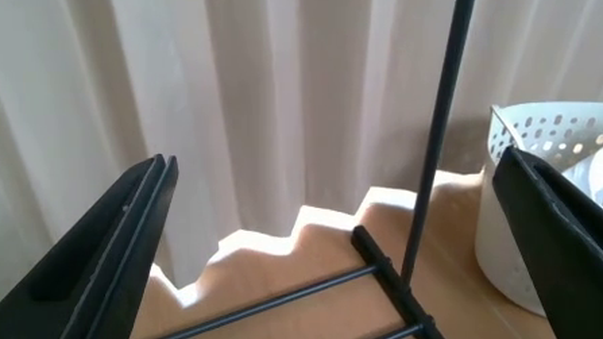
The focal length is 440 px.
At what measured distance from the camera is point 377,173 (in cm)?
114.0

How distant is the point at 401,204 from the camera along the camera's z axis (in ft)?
3.859

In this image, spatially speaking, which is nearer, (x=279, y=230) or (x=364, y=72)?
(x=364, y=72)

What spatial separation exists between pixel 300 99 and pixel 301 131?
8.1 cm

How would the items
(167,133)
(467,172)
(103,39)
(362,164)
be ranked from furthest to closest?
(467,172), (362,164), (167,133), (103,39)

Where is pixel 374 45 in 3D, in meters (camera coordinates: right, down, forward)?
(0.136, -0.234, 0.845)

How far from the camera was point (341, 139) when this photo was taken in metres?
0.959

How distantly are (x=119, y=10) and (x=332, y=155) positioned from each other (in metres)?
0.545

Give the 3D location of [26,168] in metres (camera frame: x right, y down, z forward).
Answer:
(-0.434, -0.002, 0.698)

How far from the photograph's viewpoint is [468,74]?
1018 mm

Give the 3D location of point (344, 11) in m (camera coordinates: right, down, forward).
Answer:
(0.075, -0.277, 0.788)

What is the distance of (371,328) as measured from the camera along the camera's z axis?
886 mm

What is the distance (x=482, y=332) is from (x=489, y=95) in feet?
1.779

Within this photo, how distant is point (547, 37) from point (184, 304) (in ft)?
3.287

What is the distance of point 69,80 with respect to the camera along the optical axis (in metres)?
0.683

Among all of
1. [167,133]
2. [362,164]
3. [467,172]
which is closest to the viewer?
[167,133]

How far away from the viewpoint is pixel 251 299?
94.9 centimetres

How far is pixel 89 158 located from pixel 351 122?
499 mm

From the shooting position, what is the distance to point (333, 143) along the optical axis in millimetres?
973

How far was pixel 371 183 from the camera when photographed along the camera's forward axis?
1.160m

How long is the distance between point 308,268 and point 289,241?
0.295 feet

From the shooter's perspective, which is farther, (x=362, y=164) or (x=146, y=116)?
(x=362, y=164)
